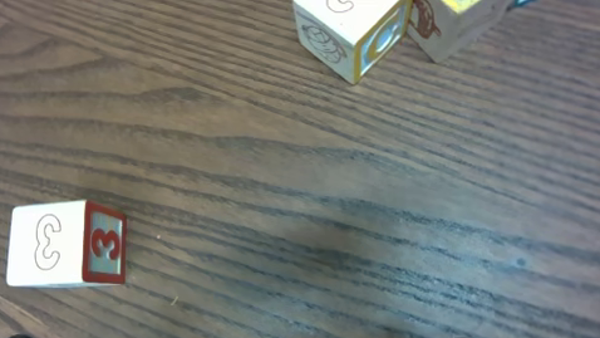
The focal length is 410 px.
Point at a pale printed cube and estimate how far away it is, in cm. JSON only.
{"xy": [354, 24], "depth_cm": 13.6}
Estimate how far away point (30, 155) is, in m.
0.190
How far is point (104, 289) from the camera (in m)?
0.168
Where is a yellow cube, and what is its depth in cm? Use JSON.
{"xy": [461, 9], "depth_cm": 13.0}
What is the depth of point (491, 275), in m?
0.139
